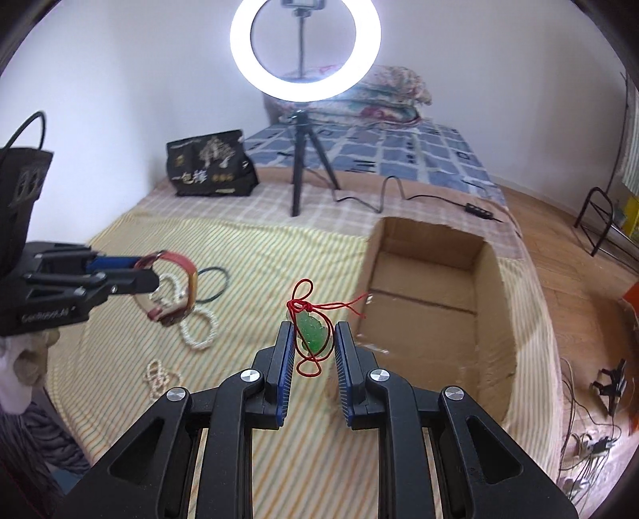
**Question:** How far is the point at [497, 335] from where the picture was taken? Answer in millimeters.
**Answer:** 208

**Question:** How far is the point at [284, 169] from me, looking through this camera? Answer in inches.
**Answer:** 24.3

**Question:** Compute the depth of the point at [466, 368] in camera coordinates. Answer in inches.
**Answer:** 8.6

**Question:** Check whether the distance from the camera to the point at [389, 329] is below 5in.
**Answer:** No

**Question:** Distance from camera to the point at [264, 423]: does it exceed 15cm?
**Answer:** No

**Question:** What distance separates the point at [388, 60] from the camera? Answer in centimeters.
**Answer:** 103.9

